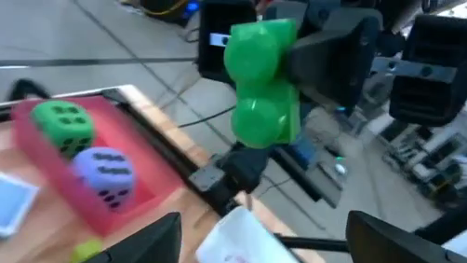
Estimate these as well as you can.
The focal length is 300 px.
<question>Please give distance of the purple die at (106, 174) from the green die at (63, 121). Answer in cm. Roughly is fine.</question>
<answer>roughly 12 cm</answer>
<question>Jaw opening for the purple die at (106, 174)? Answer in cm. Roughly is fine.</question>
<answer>roughly 10 cm</answer>
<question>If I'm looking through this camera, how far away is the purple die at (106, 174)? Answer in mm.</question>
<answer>roughly 465 mm</answer>
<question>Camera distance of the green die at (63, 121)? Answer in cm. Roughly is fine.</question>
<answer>roughly 49 cm</answer>
